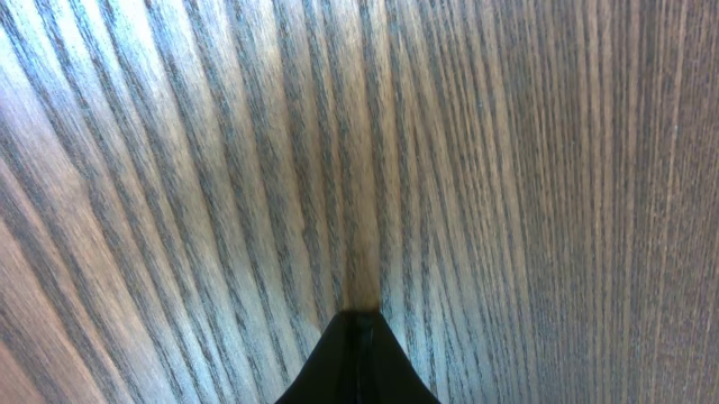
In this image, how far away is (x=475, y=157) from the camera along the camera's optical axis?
81mm

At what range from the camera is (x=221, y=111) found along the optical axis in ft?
0.24

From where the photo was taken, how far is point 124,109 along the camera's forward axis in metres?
0.07

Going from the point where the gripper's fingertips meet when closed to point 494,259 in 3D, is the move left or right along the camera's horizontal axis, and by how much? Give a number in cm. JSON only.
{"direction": "right", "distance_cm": 3.5}

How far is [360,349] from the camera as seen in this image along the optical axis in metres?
0.09

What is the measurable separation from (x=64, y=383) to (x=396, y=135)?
11.1 cm

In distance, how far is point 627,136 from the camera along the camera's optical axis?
8.1 centimetres

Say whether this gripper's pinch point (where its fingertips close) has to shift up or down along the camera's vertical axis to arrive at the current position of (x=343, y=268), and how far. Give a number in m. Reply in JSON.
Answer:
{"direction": "up", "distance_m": 0.018}

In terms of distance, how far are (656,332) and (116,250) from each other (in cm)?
14.6

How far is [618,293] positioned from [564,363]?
0.03 m

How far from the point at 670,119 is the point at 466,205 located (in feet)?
0.16

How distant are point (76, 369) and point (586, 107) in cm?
14.3

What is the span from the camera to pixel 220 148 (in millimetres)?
77

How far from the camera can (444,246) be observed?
89 millimetres

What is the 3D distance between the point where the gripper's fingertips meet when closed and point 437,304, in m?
0.02

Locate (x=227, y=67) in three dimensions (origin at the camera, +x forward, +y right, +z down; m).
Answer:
(0.071, -0.026, -0.027)

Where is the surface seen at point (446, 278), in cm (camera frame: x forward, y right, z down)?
(9.3, 2.2, 1.9)

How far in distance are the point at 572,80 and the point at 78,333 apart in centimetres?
13.3

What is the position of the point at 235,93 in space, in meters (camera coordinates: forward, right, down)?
(0.073, -0.025, -0.022)

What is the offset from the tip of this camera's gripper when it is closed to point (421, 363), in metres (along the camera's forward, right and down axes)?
(0.008, 0.018, 0.012)

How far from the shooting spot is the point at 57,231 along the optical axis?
82 millimetres

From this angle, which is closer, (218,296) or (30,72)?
(30,72)

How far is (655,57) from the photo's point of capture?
0.07 meters
